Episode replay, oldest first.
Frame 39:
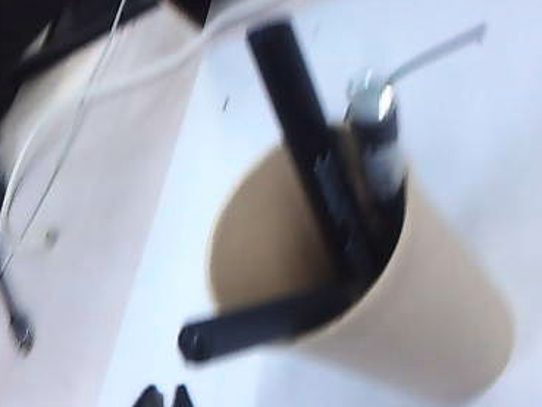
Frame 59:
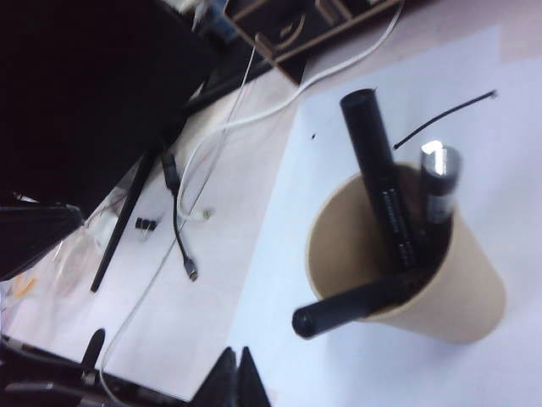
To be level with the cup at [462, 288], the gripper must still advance 5.6 centimeters.
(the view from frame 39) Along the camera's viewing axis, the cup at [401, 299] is 17.6 centimeters out.
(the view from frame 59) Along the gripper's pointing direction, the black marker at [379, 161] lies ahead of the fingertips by 8.9 centimeters.
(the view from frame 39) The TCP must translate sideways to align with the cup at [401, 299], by 5.2 centimeters right.
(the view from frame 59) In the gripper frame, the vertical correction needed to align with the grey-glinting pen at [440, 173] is 2.5 centimeters up.
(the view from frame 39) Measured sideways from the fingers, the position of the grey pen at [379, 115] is 4.1 centimeters right.
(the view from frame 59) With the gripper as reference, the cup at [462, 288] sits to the right.
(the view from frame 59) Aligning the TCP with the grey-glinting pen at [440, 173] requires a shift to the right.
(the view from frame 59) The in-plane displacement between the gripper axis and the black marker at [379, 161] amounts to 5.1 centimeters right and 1.0 centimeters up.
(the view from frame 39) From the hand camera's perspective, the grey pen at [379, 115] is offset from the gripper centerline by 0.5 centimeters up.
